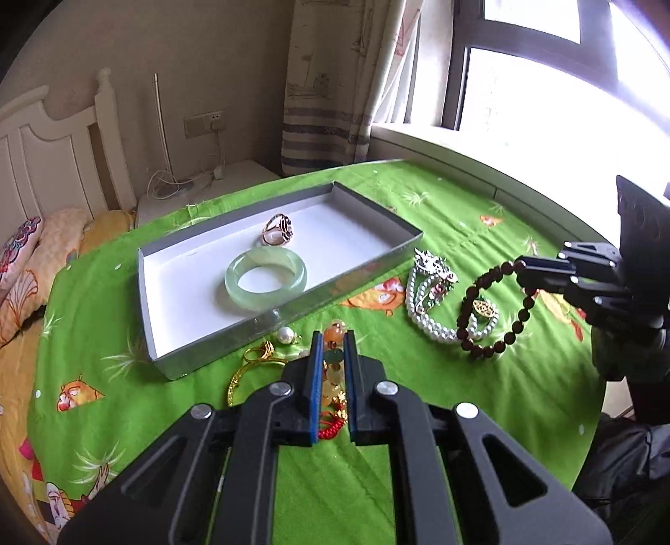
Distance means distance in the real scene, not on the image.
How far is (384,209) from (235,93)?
92.2 centimetres

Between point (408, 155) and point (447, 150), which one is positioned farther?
point (408, 155)

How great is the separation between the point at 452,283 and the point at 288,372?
0.211 m

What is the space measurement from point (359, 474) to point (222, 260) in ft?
0.810

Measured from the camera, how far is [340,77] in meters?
0.660

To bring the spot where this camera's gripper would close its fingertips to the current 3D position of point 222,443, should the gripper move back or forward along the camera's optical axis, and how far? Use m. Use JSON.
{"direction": "back", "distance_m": 0.068}

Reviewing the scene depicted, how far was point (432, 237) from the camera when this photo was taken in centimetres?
32.4

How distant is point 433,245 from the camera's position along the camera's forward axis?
1.022 feet

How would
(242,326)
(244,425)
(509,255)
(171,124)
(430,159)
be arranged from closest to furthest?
1. (244,425)
2. (242,326)
3. (509,255)
4. (430,159)
5. (171,124)

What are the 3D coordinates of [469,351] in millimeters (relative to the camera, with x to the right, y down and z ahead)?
(119, 67, 198)

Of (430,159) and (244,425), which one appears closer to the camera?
(244,425)

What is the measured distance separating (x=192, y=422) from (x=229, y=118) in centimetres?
110.6

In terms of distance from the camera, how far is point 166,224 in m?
0.330

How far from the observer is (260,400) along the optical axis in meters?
0.072

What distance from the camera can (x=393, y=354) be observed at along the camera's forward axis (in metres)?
0.198

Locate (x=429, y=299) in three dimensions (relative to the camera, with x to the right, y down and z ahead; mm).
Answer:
(92, 22, 234)

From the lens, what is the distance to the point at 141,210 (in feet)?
2.239

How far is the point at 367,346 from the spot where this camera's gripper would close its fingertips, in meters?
0.081

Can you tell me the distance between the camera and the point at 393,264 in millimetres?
268

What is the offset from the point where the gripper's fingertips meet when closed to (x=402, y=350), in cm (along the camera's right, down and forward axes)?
(5.7, 2.6, 7.0)

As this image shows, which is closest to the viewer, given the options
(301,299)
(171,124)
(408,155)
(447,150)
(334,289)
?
(301,299)

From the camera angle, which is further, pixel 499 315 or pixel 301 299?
pixel 499 315

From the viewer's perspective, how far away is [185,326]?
0.200 m

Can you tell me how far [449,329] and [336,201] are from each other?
0.246m

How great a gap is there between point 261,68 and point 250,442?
3.856 feet

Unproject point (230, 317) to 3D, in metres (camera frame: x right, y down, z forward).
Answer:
(-0.091, 0.036, 0.214)

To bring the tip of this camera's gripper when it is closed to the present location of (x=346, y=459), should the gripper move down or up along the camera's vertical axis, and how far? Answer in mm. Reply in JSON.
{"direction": "down", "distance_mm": 83}
